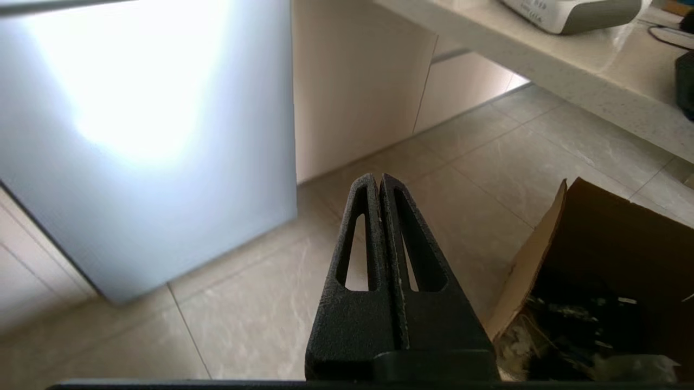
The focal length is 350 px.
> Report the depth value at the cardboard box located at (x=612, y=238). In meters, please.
1.004 meters
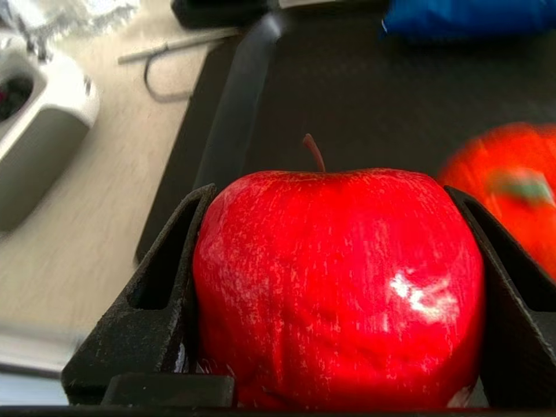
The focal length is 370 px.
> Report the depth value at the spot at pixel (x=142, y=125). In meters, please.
0.340 meters
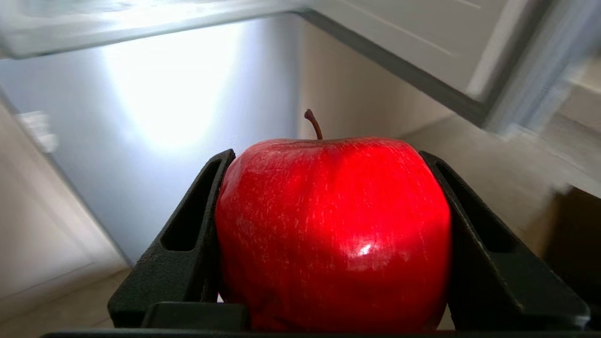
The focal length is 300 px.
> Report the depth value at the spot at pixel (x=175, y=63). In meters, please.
0.645 meters
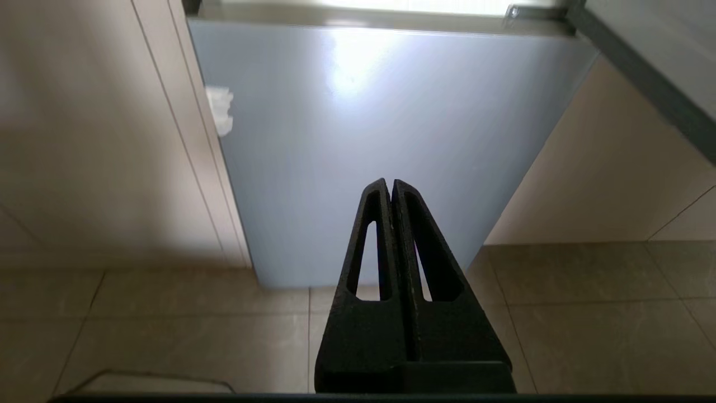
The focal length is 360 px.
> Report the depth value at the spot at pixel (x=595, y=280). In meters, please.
1.191 meters
